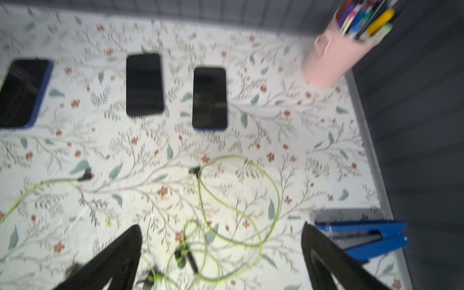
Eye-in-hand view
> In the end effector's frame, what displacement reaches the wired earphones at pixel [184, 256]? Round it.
3 inches to the left, 7 inches down and 3 inches forward to get there.
